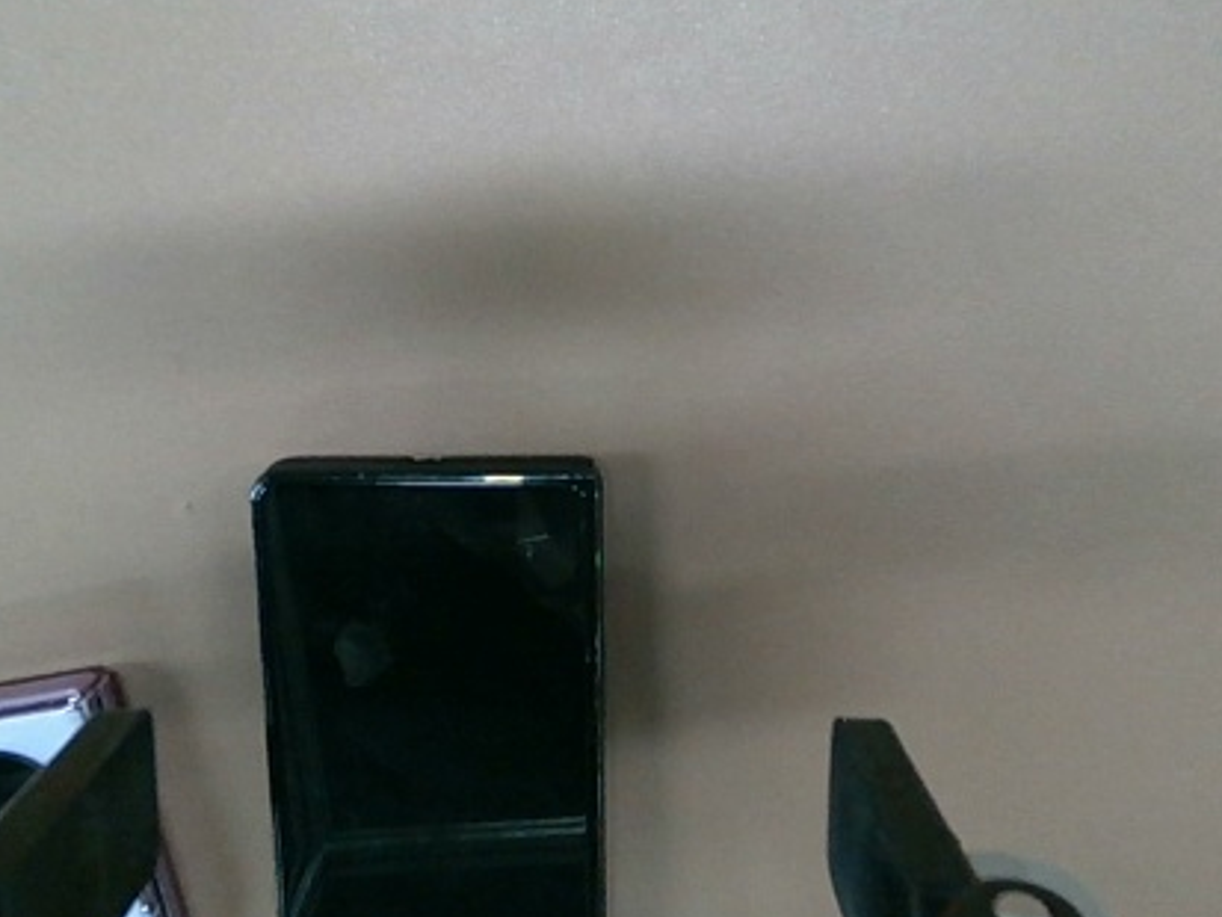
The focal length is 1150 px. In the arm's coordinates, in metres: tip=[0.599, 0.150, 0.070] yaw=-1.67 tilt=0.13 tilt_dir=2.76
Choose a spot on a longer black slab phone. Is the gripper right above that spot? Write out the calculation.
Longer black slab phone: pixel (430, 619)
Where the gripper would land: (528, 548)
Gap right in the image ≈ -0.021 m
Gap up in the image ≈ -0.015 m
Image right, in the arm's axes = (cos(yaw), sin(yaw)) = (cos(-1.67), sin(-1.67)) = (-0.099, -0.995)
Image up, in the arm's axes = (-sin(yaw), cos(yaw)) = (0.995, -0.099)
Move = gap right * image right + gap up * image up = -0.021 * (-0.099, -0.995) + (-0.015) * (0.995, -0.099) = (-0.013, 0.022) m
Target = tip + move = (0.599, 0.150) + (-0.013, 0.022) = (0.586, 0.172) m
Distance to move = sqrt((-0.013)^2 + 0.022^2) = 0.026 m
Lined up (within 0.02 m)? 0.026 >= 0.02, so no
